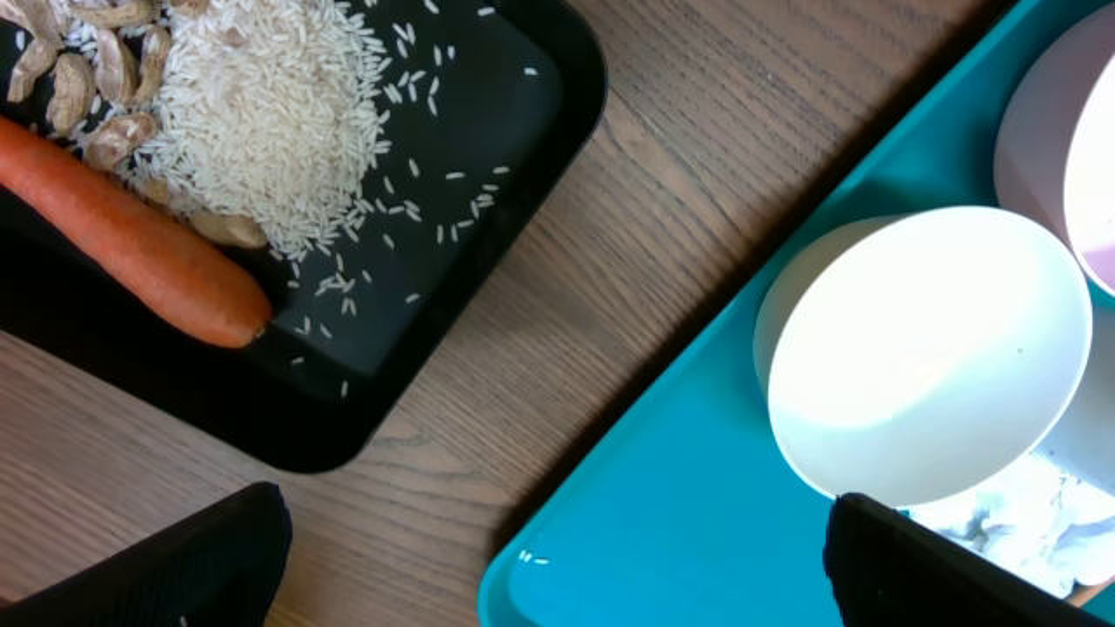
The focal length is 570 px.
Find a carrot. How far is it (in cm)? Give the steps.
Location: (195, 288)
Opposite edges: (102, 266), (145, 205)
Span in pixels = sqrt((145 - 102)**2 + (266 - 205)**2) = 75 px
Real span ~ 2.5 cm
Distance from the camera = focal length * real span / span in pixels = 570 * 2.5 / 75 = 19.0 cm
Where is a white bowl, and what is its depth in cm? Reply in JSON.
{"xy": [924, 330], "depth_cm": 24.3}
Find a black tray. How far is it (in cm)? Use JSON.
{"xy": [516, 121], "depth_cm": 21.0}
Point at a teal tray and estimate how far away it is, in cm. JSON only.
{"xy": [671, 539], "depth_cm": 28.1}
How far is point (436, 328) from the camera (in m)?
0.213
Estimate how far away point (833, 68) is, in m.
0.216
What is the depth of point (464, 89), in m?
0.205
